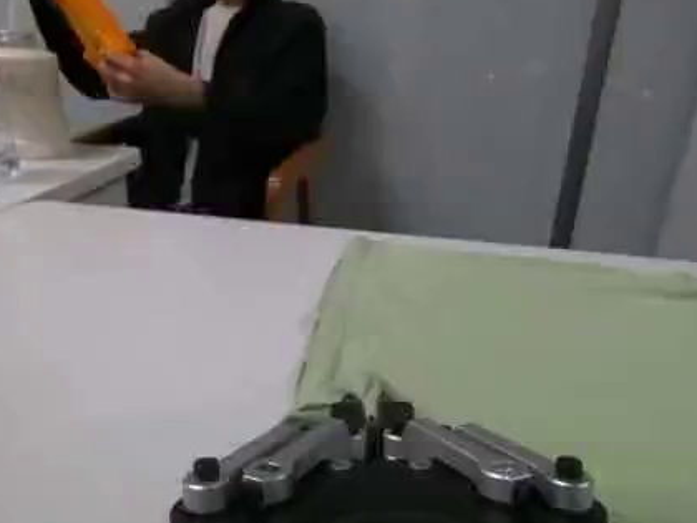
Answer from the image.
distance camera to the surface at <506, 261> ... 465 millimeters
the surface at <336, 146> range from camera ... 1787 millimeters
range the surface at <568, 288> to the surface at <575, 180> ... 1414 millimeters
